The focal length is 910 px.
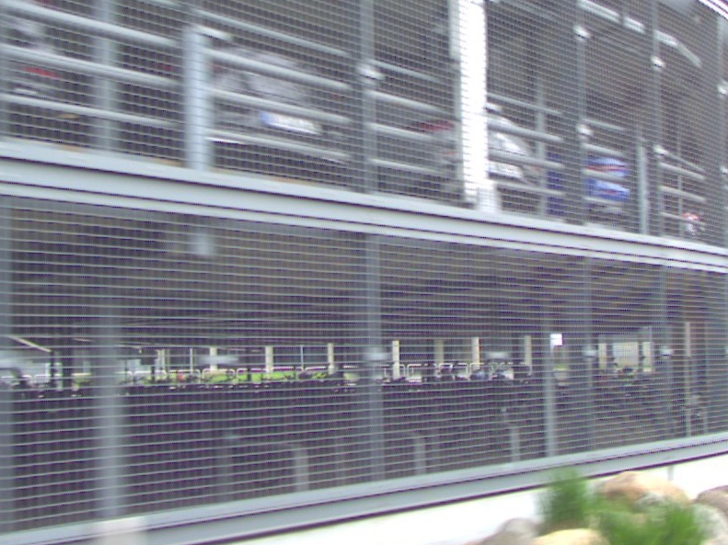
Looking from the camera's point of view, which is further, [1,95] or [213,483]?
[213,483]

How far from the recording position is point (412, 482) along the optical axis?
11023mm

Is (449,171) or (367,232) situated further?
(449,171)

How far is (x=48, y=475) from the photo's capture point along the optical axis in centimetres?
1185

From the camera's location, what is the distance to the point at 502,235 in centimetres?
685

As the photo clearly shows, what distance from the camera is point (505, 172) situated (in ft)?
24.1

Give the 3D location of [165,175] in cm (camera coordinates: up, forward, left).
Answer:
(50, 485, 107)

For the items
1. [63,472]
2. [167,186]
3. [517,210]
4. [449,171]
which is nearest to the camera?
[167,186]

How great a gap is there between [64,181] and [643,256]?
548cm

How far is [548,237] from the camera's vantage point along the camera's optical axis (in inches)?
286

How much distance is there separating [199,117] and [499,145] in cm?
375

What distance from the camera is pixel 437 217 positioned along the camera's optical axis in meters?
6.41

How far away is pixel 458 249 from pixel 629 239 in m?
1.98

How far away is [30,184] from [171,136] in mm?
814

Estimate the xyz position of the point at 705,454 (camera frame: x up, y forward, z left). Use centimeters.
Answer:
(-169, 894, -326)

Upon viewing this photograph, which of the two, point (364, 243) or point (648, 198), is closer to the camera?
point (364, 243)

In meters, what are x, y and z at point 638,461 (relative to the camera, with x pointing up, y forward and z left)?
(-1.58, 7.98, -2.35)

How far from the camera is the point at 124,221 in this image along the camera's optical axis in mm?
5239

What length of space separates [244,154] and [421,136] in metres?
1.48

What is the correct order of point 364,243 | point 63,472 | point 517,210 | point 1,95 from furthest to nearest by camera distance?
point 63,472, point 517,210, point 364,243, point 1,95

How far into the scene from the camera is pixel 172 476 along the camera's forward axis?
423 inches

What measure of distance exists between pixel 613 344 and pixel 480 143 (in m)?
2.13

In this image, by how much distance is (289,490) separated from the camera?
1043cm
